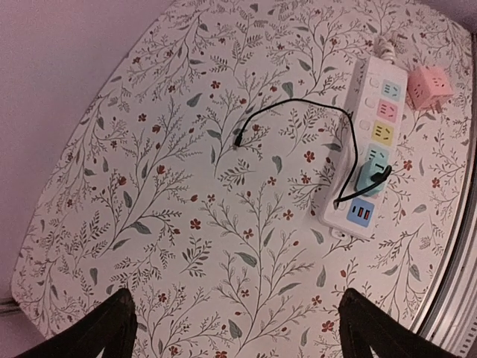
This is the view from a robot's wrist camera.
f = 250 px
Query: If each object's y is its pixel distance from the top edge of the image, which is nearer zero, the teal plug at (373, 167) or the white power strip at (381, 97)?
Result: The white power strip
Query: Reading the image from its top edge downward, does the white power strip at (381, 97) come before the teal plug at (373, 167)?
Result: Yes
